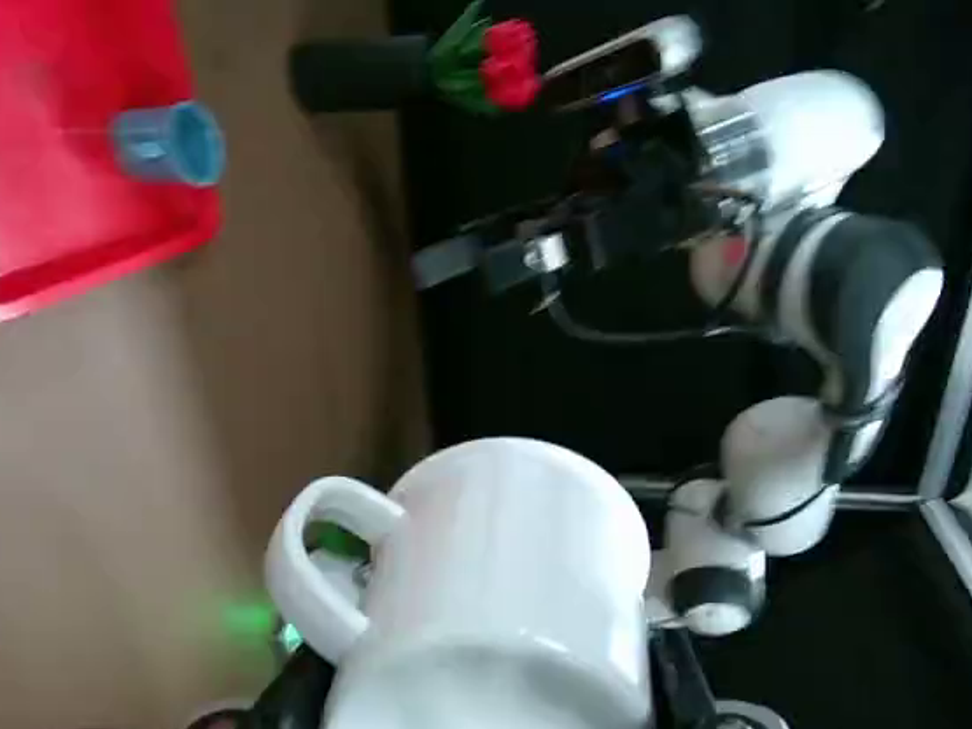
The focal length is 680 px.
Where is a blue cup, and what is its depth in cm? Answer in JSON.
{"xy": [170, 144], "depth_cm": 63.0}
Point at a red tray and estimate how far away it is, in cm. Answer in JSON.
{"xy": [65, 223], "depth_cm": 59.0}
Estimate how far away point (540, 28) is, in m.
1.230
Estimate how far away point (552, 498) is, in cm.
16.2
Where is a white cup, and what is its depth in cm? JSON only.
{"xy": [489, 705], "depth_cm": 13.0}
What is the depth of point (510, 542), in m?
0.147
